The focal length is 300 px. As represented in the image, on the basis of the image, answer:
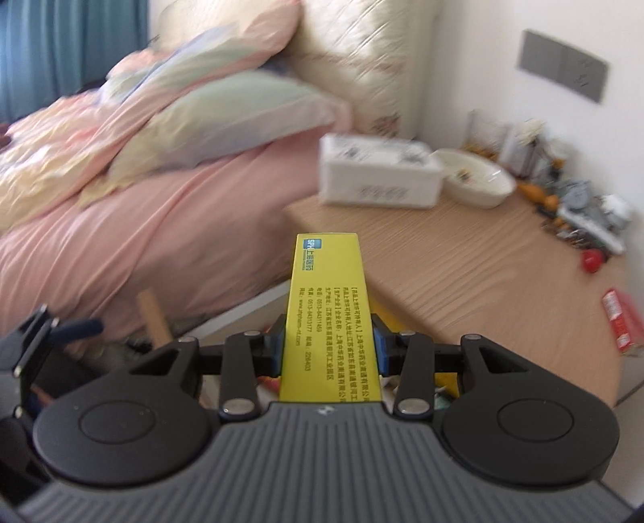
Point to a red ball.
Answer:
[592,260]

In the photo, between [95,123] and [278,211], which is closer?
[278,211]

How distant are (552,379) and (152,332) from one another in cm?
26.9

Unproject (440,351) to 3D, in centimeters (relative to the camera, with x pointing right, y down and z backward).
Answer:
(3.7, 3.3, -8.9)

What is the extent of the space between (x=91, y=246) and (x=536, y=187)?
2.072 feet

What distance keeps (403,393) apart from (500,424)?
24 millimetres

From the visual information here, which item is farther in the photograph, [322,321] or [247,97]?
[247,97]

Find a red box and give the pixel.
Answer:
[620,321]

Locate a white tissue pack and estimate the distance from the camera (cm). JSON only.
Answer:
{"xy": [378, 177], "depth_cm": 30.3}

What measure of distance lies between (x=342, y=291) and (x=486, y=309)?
16.9 cm

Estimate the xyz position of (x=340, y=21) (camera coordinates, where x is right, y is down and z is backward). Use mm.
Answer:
(26, -457, -473)

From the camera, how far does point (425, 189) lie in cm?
31.2

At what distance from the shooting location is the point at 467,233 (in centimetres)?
30.9

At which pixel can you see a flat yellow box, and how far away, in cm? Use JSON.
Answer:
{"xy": [328, 304], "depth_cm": 12.0}

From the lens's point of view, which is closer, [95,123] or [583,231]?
[583,231]

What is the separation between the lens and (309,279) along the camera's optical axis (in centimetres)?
13.0

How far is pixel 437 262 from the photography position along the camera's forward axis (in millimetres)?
269

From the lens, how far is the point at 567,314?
0.728 ft

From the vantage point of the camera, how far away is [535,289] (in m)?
0.248

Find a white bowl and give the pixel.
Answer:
(478, 181)

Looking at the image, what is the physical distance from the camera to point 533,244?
30.5 centimetres

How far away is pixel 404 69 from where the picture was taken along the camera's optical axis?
18.44 inches
